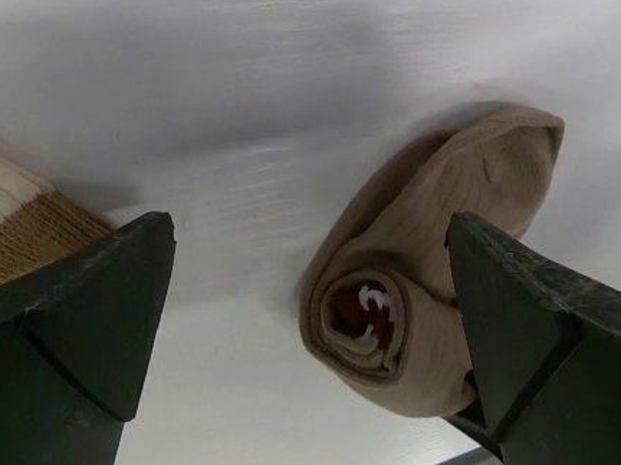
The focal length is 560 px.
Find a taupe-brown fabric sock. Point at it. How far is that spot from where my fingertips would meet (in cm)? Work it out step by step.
Where the fingertips would meet: pixel (309, 222), depth: about 14.9 cm
Taupe-brown fabric sock: pixel (380, 319), depth: about 18.5 cm
Forward = object depth - fingertip depth = 18.5 - 14.9 = 3.6 cm
Right of the fingertips: about 2.2 cm
Down from the fingertips: about 3.6 cm
Distance = sqrt(forward^2 + right^2 + down^2) = sqrt(3.6^2 + 2.2^2 + 3.6^2) = 5.5 cm
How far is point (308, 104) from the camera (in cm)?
16.7
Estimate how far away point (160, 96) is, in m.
0.148
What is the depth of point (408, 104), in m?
0.183
